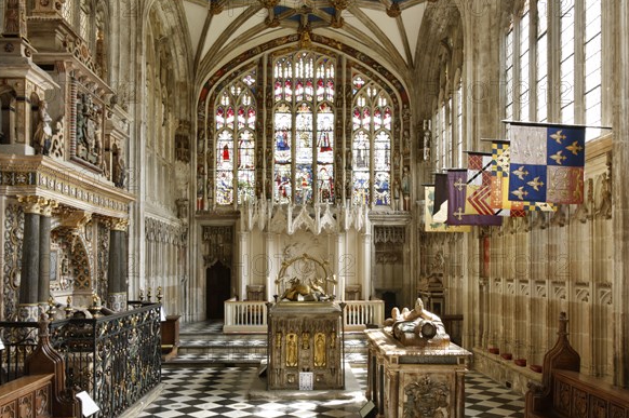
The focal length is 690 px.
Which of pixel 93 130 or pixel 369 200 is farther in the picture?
pixel 369 200

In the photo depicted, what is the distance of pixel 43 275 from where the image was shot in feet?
35.2

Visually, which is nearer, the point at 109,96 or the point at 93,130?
the point at 93,130

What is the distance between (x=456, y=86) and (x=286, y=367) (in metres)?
11.9

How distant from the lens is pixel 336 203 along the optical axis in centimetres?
2536

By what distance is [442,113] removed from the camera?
2300 centimetres

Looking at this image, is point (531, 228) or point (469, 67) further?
point (469, 67)

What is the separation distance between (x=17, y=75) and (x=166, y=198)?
12.7m

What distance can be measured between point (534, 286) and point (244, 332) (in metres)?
9.82

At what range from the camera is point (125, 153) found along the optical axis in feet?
56.6

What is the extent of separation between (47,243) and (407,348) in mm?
5970

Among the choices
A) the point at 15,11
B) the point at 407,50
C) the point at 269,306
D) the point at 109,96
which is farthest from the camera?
the point at 407,50

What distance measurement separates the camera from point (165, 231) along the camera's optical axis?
21.7 meters

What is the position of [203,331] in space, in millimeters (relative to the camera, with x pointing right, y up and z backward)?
(-3417, -3767, -21188)

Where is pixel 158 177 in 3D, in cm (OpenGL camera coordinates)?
(-492, 99, -2165)

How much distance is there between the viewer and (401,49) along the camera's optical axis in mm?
24762

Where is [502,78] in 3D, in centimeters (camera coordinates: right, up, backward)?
(433, 302, -1585)

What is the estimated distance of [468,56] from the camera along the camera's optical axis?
16719 mm

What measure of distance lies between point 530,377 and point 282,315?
4644mm

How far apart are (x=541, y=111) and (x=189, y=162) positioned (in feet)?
48.6

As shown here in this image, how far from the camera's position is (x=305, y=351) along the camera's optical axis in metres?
11.9

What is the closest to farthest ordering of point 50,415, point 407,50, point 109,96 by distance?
point 50,415 < point 109,96 < point 407,50

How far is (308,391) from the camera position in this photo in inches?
461
